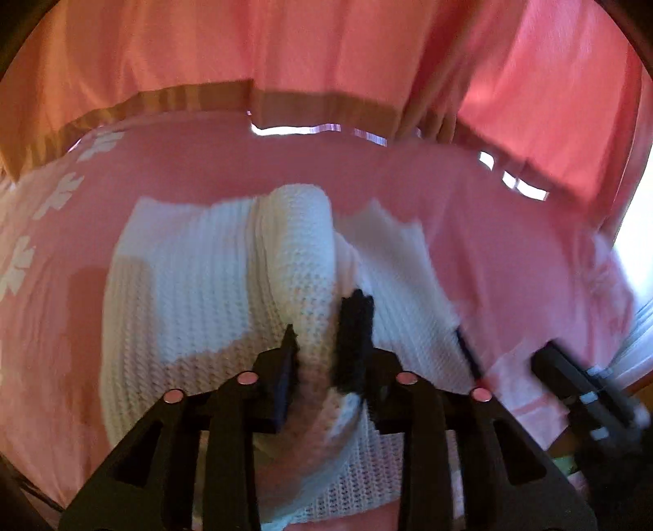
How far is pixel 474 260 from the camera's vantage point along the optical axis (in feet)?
0.922

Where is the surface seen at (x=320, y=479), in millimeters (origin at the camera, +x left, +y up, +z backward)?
(3, -84, -75)

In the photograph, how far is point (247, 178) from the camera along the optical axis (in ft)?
0.963

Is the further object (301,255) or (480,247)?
(480,247)

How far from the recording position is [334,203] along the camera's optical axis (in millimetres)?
292

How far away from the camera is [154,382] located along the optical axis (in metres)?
0.094

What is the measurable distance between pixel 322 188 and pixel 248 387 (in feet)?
0.895

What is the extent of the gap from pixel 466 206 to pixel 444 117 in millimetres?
210

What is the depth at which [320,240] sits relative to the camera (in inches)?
4.94

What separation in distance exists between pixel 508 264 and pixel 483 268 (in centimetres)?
6.6

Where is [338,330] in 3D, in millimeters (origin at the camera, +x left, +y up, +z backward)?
(-5, -25, -101)

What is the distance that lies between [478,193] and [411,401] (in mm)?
450

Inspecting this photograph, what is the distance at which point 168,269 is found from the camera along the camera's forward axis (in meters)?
0.132

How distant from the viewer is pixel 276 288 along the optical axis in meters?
0.116

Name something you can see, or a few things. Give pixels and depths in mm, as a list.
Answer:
- white knit sweater [184,294]: 125 mm
- pink bedspread [286,163]: 324 mm
- thick roll [302,237]: 125 mm

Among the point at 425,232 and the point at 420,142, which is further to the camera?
the point at 420,142

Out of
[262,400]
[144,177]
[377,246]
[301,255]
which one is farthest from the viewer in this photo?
[144,177]

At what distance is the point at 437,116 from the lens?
40.1cm
